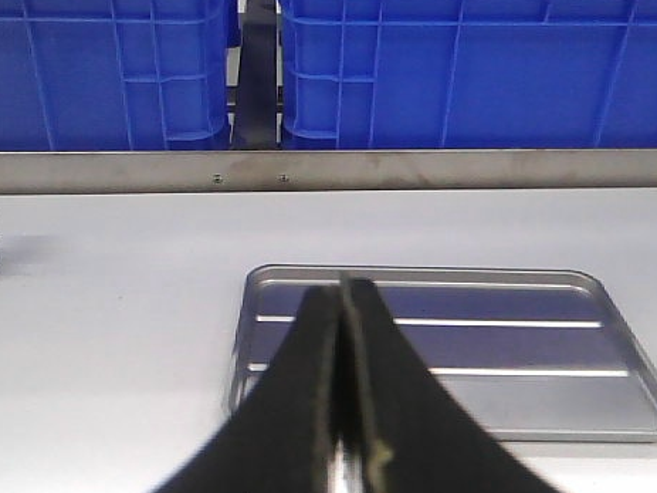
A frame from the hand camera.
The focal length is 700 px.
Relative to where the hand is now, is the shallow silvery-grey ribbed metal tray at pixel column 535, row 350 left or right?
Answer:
Right.
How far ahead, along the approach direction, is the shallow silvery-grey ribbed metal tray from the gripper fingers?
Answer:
250 mm.
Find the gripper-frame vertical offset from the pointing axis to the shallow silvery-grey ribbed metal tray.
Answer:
Down: 188 mm.
